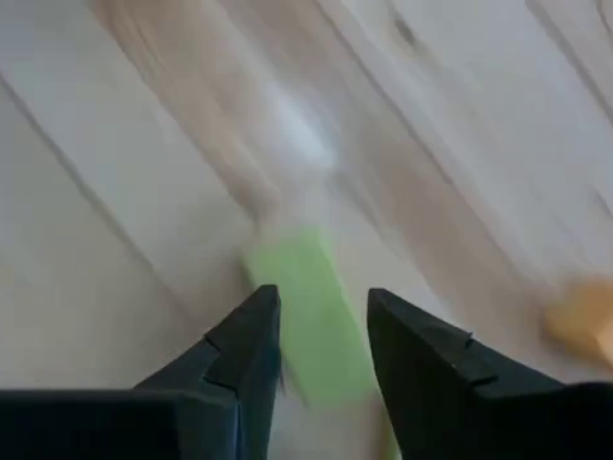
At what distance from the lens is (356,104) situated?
179mm

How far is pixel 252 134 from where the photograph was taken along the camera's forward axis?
0.568 feet

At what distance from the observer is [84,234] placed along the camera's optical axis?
0.164 m

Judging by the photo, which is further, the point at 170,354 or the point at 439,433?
the point at 170,354

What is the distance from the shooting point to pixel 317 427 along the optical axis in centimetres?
17.5

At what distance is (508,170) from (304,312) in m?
0.112

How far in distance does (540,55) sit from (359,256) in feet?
0.400

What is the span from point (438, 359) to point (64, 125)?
6.54 inches

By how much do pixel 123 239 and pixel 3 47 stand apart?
0.091 metres

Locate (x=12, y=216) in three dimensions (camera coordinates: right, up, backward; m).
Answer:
(-0.119, 0.005, -0.161)

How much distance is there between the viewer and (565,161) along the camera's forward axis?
0.191 metres

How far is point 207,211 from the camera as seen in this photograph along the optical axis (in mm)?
170

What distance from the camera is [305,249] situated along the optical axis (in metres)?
0.152

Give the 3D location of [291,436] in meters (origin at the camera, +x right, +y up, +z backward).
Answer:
(-0.006, -0.088, -0.174)

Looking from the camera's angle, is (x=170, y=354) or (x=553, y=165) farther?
(x=553, y=165)

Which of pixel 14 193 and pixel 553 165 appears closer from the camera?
pixel 14 193

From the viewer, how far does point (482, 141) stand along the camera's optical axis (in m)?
0.186
